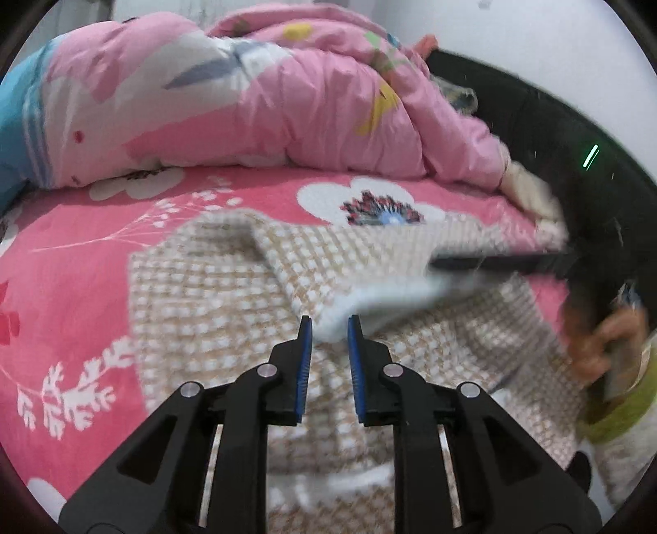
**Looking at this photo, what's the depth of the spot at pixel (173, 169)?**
~13.2 inches

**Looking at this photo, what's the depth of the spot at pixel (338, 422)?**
~5.4 inches

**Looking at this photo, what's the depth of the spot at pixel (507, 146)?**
~30.2 inches

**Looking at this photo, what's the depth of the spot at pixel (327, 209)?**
~13.2 inches

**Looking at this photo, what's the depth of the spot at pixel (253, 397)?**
~2.5 inches

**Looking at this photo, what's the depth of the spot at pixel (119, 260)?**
~8.1 inches

